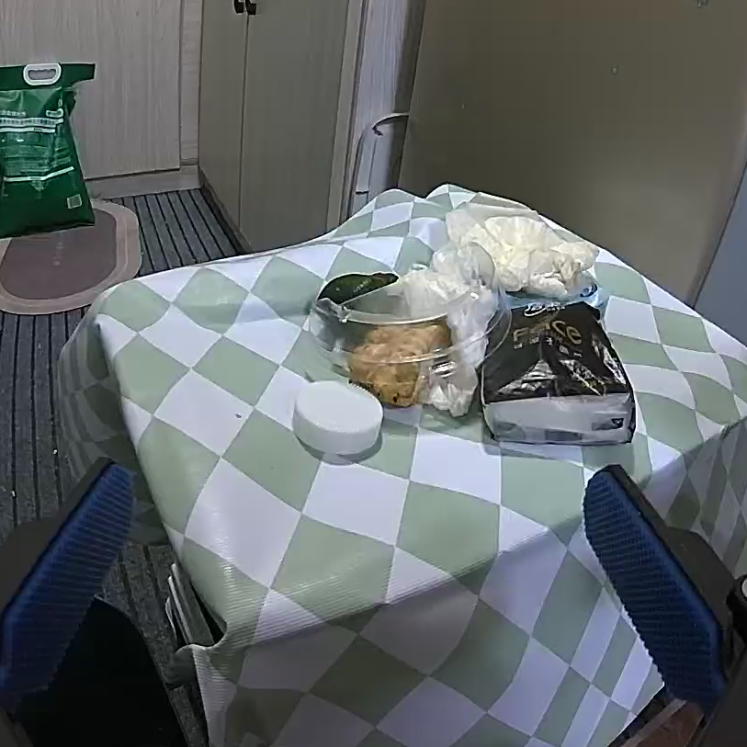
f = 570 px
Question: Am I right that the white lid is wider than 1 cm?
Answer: Yes

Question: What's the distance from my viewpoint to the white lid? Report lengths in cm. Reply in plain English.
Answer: Somewhere near 18.6 cm.

